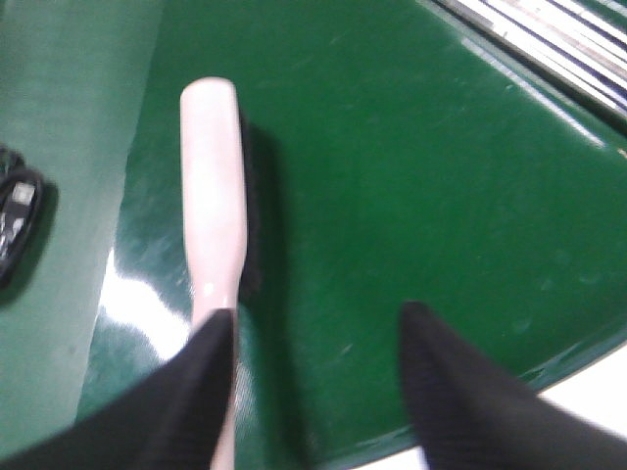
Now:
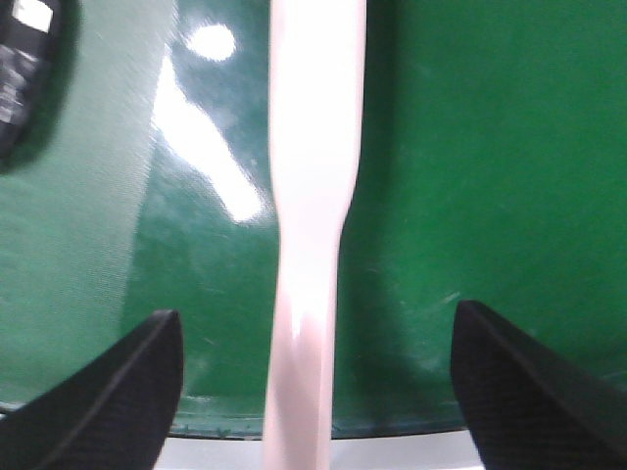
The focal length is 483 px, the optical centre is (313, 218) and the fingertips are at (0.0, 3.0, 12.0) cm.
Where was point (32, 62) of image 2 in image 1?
[18, 224]
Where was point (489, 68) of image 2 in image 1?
[341, 184]
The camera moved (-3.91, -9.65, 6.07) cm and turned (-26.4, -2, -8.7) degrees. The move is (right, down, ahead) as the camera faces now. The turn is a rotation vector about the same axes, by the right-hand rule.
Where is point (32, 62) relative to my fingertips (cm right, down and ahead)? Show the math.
In image 1: (18, 224)
Lens distortion: small
Corrected for the turn = (18, 224) rotated by (26.4, 2, 8.7) degrees = (25, -63)
Parallax in y = -63 - 62 = -125 px
Pixels from centre = -63 - 218 = -281 px
Depth = (focal length * move down - pixels from centre * move ahead) / parallax = (483 * (-9.65) - (-281) * 6.07) / (-125) = (-4660.95 - (-1705.67)) / (-125) = -2955.28 / (-125) = 23.6 cm
Right of the camera = (x - centre x) * depth / focal length = (32 - 313) * 23.6 / 483 = -13.7 cm
Down from the camera = (y - centre y) * depth / focal length = (62 - 218) * 23.6 / 483 = -7.6 cm
Offset = (right, down, depth) - fingertips = (-13.7, -7.6, 23.6) - (0.0, 3.0, 12.0) = (-13.7, -10.6, 11.6) cm
Would the fingertips close on that exact spot? no
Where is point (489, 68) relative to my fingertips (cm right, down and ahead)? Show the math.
In image 1: (341, 184)
Lens distortion: small
Corrected for the turn = (341, 184) rotated by (26.4, 2, 8.7) degrees = (388, -58)
Parallax in y = -58 - 68 = -126 px
Pixels from centre = -58 - 218 = -276 px
Depth = (focal length * move down - pixels from centre * move ahead) / parallax = (483 * (-9.65) - (-276) * 6.07) / (-126) = (-4660.95 - (-1675.32)) / (-126) = -2985.63 / (-126) = 23.7 cm
Right of the camera = (x - centre x) * depth / focal length = (489 - 313) * 23.7 / 483 = 8.6 cm
Down from the camera = (y - centre y) * depth / focal length = (68 - 218) * 23.7 / 483 = -7.4 cm
Offset = (right, down, depth) - fingertips = (8.6, -7.4, 23.7) - (0.0, 3.0, 12.0) = (8.6, -10.4, 11.7) cm
Would the fingertips close on that exact spot? no
